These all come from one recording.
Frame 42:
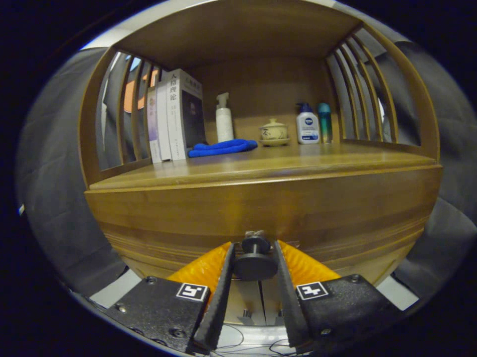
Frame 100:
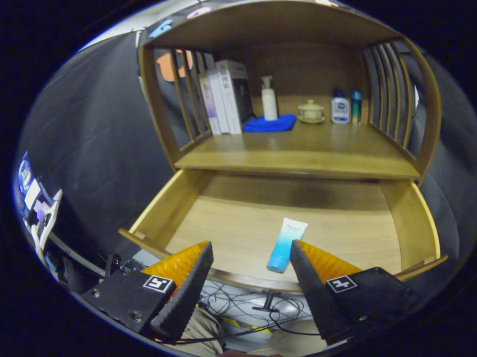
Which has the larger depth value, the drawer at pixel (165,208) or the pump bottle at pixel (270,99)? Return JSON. {"estimate": "pump bottle"}
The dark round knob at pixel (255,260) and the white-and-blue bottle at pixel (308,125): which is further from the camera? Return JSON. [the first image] {"estimate": "white-and-blue bottle"}
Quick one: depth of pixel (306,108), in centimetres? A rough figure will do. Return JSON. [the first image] {"estimate_cm": 38}
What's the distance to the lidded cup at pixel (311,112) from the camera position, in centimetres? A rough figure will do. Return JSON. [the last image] {"estimate_cm": 41}
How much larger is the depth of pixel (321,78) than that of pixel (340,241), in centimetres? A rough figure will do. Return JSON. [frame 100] {"estimate_cm": 15}
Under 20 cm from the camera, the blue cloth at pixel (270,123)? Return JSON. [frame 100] {"estimate": false}
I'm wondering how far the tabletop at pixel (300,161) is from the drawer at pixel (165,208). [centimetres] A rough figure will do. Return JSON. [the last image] {"estimate_cm": 29}
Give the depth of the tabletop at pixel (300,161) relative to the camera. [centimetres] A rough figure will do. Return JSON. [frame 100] {"estimate_cm": 27}
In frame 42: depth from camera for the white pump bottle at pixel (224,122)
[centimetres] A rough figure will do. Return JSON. {"estimate_cm": 42}
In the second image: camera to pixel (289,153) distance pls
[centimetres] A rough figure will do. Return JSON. {"estimate_cm": 30}
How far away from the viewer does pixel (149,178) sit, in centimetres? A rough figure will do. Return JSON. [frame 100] {"estimate_cm": 99}
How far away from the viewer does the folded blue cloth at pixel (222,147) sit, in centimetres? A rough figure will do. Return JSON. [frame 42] {"estimate_cm": 35}
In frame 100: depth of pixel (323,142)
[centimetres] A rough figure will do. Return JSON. {"estimate_cm": 32}
